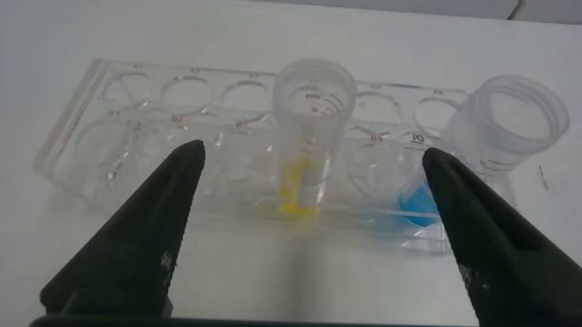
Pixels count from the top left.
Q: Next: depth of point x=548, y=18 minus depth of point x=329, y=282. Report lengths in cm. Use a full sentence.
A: The camera's distance to point x=548, y=18 is greater than its distance to point x=329, y=282 by 12.0 cm.
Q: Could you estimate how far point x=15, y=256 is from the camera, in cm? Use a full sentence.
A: The distance from the camera to point x=15, y=256 comes out to 19.5 cm.
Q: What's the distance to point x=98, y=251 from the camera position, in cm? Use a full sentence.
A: The range from the camera to point x=98, y=251 is 7.1 cm.
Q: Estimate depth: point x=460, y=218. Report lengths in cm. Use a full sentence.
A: Relative to the camera, point x=460, y=218 sits at a depth of 9.1 cm.
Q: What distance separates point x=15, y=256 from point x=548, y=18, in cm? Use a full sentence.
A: As the crow flies, point x=15, y=256 to point x=548, y=18 is 51.7 cm.
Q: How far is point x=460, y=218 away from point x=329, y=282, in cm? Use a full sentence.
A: Between point x=460, y=218 and point x=329, y=282, the distance is 11.6 cm.
